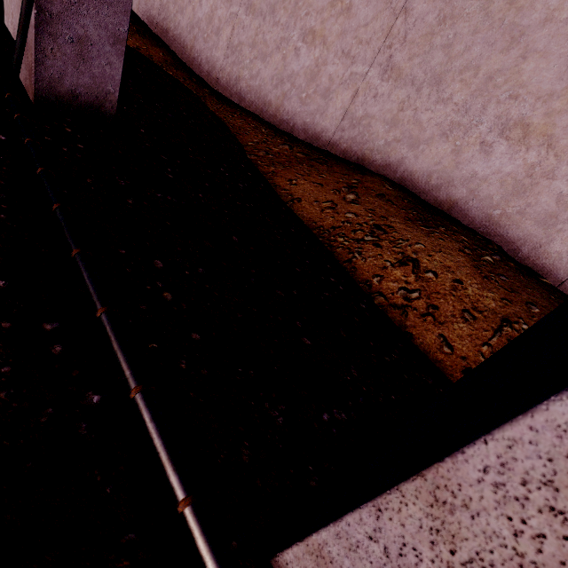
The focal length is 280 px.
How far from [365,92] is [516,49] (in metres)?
1.96

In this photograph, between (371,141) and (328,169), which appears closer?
(328,169)

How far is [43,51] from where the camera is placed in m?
2.17

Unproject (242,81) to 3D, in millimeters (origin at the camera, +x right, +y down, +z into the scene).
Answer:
(-946, -4650, 6512)

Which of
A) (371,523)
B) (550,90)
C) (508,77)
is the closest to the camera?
(371,523)

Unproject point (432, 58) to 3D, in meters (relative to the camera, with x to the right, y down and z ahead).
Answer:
(2.09, -3.17, 3.99)

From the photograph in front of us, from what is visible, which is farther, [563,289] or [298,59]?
[298,59]

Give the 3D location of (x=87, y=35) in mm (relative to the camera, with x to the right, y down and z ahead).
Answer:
(-1560, -1976, 2254)

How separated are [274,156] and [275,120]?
6.66ft

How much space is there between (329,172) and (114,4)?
289 centimetres

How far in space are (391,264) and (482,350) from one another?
1.03 m

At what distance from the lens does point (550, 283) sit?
10.5 ft

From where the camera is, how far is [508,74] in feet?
11.4

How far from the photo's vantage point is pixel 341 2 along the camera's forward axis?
188 inches

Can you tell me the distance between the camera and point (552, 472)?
0.39 m

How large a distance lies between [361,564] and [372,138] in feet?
17.1

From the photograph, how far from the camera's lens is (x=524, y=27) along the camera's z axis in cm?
334

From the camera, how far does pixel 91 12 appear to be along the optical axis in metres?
2.19

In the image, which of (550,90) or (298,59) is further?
(298,59)

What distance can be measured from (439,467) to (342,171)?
14.3 ft

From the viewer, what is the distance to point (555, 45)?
320cm

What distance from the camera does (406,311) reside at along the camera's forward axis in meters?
2.46

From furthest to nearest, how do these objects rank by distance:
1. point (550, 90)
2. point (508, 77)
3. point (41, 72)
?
1. point (508, 77)
2. point (550, 90)
3. point (41, 72)
